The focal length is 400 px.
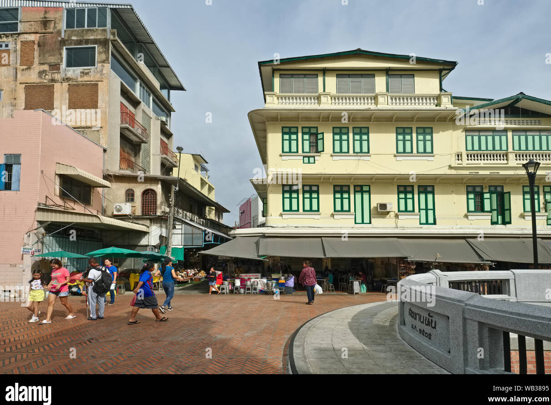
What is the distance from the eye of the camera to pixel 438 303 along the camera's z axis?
21.2 feet

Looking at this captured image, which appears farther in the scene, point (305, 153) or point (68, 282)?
point (305, 153)

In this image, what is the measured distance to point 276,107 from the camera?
73.4 ft

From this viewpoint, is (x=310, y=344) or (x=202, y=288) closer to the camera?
(x=310, y=344)

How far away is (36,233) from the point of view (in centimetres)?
1943

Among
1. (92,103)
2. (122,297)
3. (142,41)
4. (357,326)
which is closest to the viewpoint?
(357,326)

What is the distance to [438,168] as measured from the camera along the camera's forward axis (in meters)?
23.0

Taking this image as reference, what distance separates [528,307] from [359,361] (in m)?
3.18

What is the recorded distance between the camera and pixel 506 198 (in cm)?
2291

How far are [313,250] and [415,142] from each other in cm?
901

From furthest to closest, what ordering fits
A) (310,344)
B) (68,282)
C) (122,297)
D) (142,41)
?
(142,41)
(122,297)
(68,282)
(310,344)

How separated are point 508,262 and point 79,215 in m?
22.0

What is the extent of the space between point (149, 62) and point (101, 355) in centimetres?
3690

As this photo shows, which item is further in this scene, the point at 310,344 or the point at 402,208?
the point at 402,208

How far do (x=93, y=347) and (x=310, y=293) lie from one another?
8611 millimetres

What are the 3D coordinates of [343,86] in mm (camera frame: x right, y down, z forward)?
(4033, -6846, 23765)

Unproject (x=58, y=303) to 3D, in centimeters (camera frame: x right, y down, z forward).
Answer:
(-870, 405, 1624)

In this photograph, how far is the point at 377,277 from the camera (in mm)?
23758

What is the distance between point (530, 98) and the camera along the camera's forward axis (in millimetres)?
23007

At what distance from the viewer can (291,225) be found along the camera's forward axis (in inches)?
885

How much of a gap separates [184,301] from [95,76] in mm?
20942

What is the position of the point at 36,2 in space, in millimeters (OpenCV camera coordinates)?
(-18984, -15895, 31972)

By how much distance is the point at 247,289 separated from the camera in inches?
815
